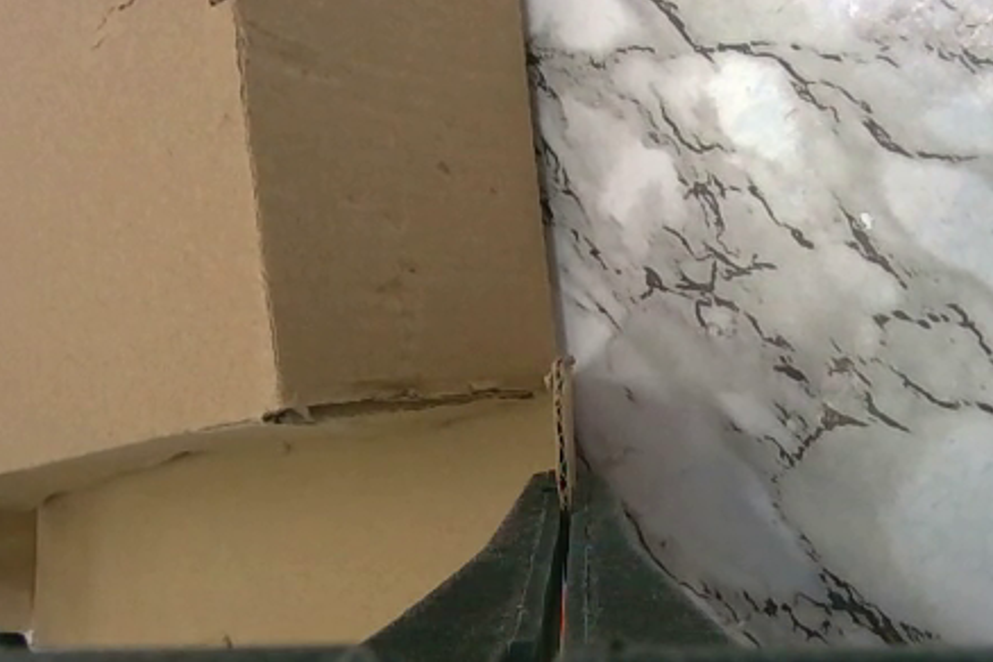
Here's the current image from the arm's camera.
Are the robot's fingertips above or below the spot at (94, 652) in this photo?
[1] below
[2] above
2
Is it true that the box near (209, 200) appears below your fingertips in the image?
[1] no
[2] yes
1
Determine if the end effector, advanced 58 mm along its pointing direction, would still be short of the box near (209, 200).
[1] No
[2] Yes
1
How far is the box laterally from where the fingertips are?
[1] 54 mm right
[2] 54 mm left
2
